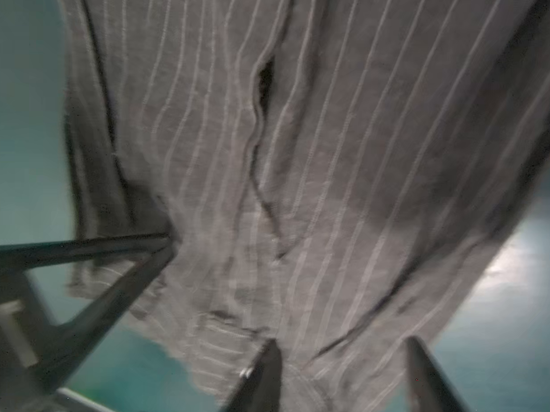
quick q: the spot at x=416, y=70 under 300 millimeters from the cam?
yes
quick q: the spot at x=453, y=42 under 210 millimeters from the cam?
yes
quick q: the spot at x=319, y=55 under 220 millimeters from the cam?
yes
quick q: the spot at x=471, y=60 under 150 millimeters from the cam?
yes
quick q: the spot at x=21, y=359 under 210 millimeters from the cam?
yes
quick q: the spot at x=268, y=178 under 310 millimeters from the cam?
yes
